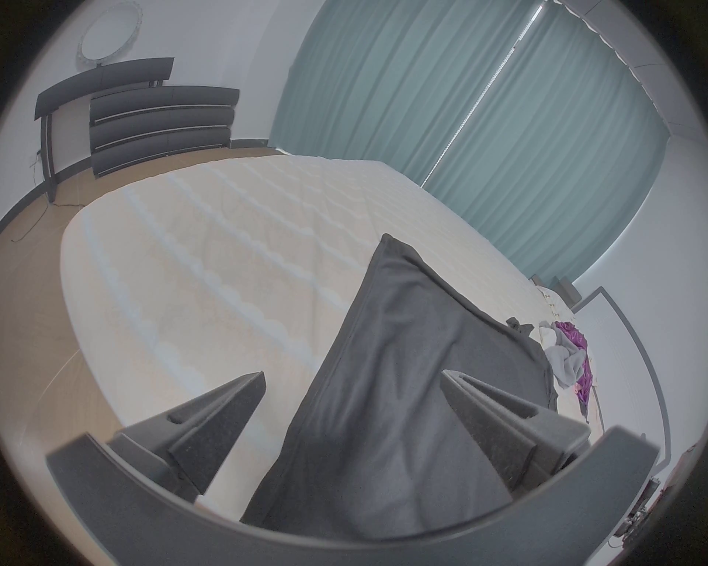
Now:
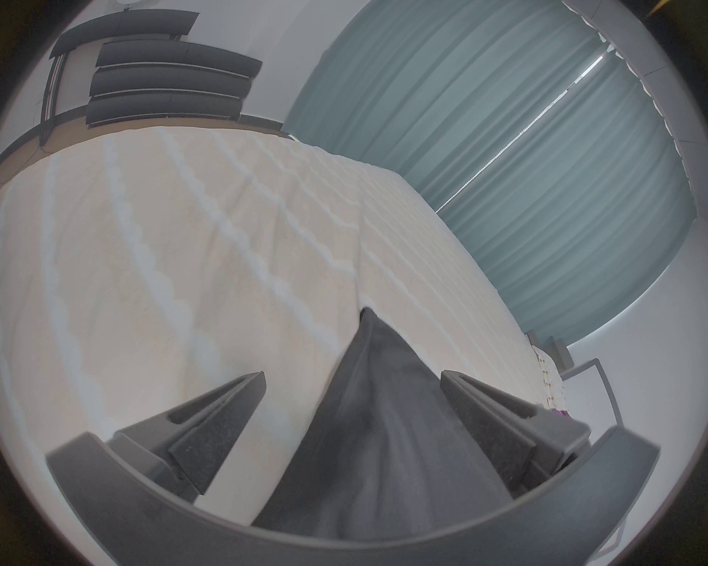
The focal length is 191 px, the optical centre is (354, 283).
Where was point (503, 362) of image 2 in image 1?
[491, 281]
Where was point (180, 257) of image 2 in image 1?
[292, 215]
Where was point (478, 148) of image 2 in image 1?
[445, 123]
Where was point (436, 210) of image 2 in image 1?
[422, 186]
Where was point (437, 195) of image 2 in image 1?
[420, 172]
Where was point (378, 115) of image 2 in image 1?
[352, 114]
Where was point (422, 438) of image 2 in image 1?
[423, 285]
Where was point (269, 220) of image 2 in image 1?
[320, 201]
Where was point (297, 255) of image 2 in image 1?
[339, 214]
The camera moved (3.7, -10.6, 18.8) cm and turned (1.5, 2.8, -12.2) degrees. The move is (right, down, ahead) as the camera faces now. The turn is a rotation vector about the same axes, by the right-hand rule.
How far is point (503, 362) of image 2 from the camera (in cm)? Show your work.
Same point in image 1: (491, 281)
Lens distortion: too large to triangulate
Depth by eye ~ 40.4 cm
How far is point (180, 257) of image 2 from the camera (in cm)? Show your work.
Same point in image 1: (292, 215)
Lens distortion: too large to triangulate
Depth by eye ~ 11.0 cm
